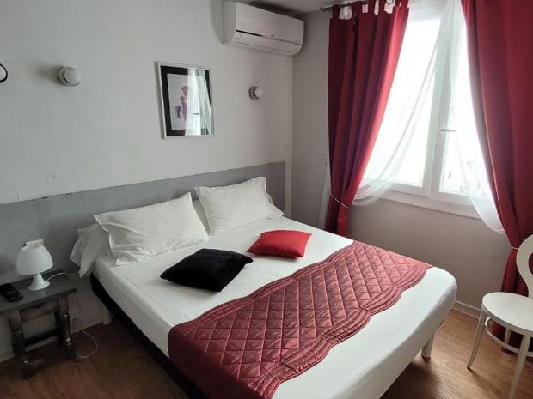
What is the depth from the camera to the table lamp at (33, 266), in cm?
179.8
